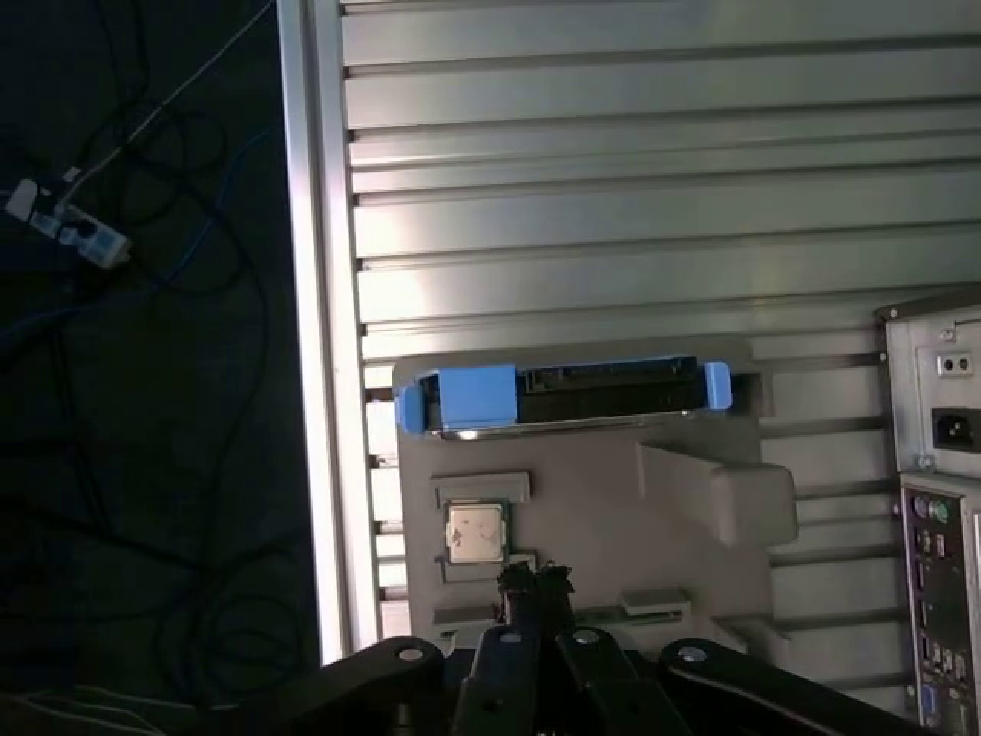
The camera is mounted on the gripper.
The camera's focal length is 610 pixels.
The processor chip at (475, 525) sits 34.4 centimetres from the camera.
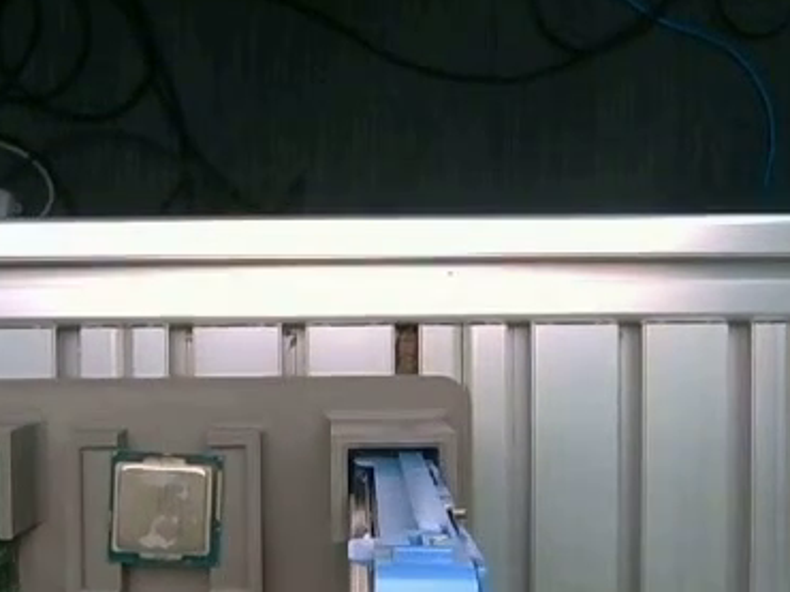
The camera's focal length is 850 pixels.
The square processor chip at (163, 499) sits 27.8 centimetres from the camera.
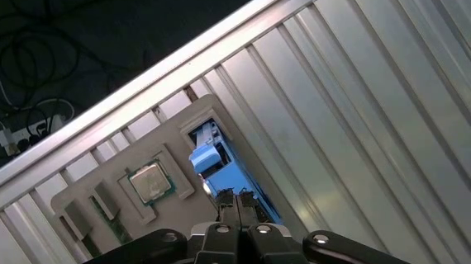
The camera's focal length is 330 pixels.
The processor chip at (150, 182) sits 32.8 centimetres from the camera.
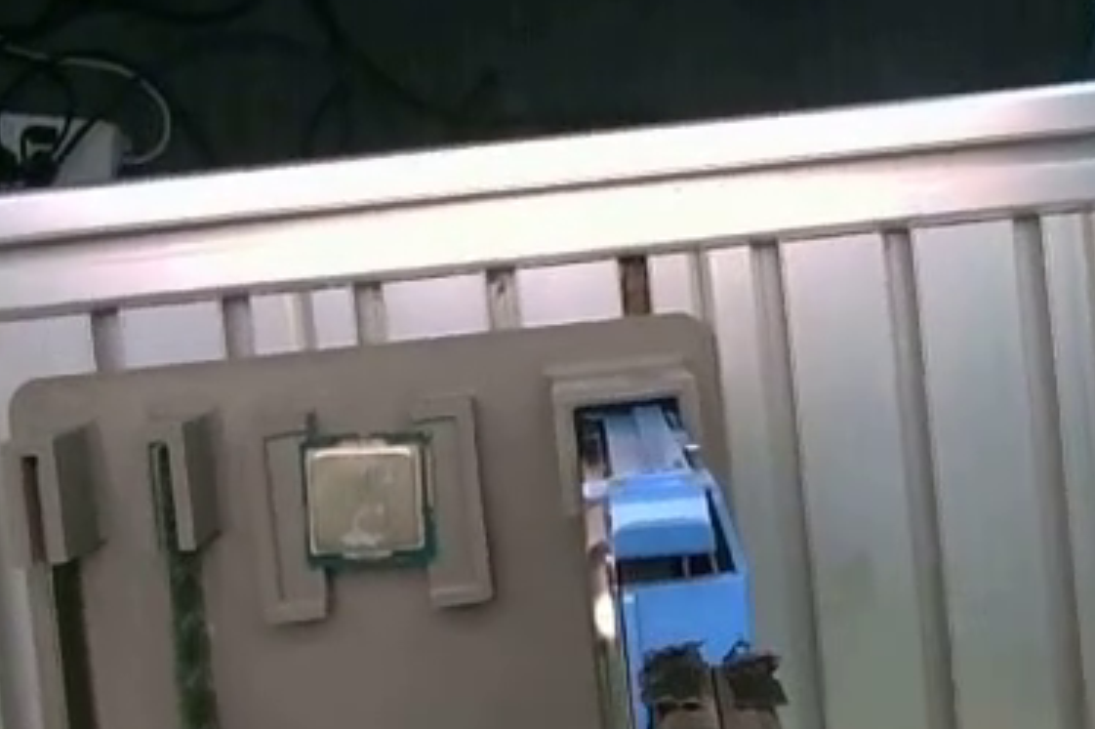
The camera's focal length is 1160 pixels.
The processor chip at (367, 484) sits 32.6 centimetres from the camera.
